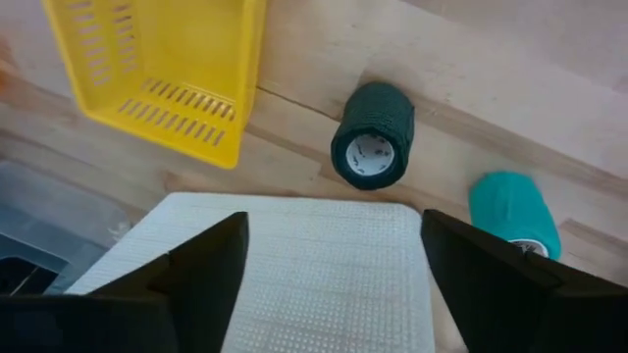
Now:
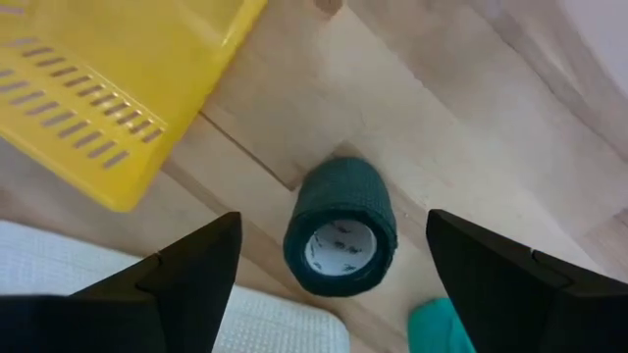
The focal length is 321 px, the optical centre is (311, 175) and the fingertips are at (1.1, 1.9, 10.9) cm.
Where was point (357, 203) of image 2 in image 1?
[366, 122]
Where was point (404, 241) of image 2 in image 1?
[441, 135]
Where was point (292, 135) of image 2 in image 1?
[324, 80]
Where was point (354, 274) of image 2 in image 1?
[386, 170]
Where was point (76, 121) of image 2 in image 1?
[190, 121]
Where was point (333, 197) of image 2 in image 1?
[352, 121]
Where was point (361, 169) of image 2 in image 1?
[376, 91]
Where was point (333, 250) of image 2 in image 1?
[373, 157]
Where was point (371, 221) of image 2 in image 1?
[380, 132]
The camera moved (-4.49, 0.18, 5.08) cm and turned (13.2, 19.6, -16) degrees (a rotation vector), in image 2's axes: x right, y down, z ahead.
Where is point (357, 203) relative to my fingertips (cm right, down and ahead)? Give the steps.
Match in image 1: (366, 122)
Lens distortion: small
Corrected for the turn = (366, 122) rotated by (-13.2, -19.6, 16) degrees = (258, 198)
Disparity in x = 258 - 357 = -99 px
Pixels from centre = 258 - 311 = -53 px
Depth = (focal length · move right - pixels from centre · move ahead) / disparity = (321 · (-4.49) - (-53) · 5.08) / (-99) = (-1441.29 - (-269.24)) / (-99) = -1172.05 / (-99) = 11.8 cm
Right of the camera = (x - centre x) · depth / focal length = (357 - 311) · 11.8 / 321 = 1.7 cm
Down from the camera = (y - centre y) · depth / focal length = (203 - 175) · 11.8 / 321 = 1.0 cm
Offset = (right, down, depth) - fingertips = (1.7, 1.0, 11.8) - (1.1, 1.9, 10.9) = (0.6, -0.9, 0.9) cm
Would the fingertips close on that exact spot? maybe
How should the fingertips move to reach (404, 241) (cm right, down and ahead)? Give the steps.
Match in image 1: (441, 135)
Lens distortion: small
Corrected for the turn = (441, 135) rotated by (-13.2, -19.6, 16) degrees = (322, 229)
Disparity in x = 322 - 404 = -82 px
Pixels from centre = 322 - 311 = 11 px
Depth = (focal length · move right - pixels from centre · move ahead) / disparity = (321 · (-4.49) - 11 · 5.08) / (-82) = (-1441.29 - 55.88) / (-82) = -1497.17 / (-82) = 18.3 cm
Right of the camera = (x - centre x) · depth / focal length = (404 - 311) · 18.3 / 321 = 5.3 cm
Down from the camera = (y - centre y) · depth / focal length = (241 - 175) · 18.3 / 321 = 3.8 cm
Offset = (right, down, depth) - fingertips = (5.3, 3.8, 18.3) - (1.1, 1.9, 10.9) = (4.2, 1.9, 7.4) cm
Would the fingertips close on that exact spot? no
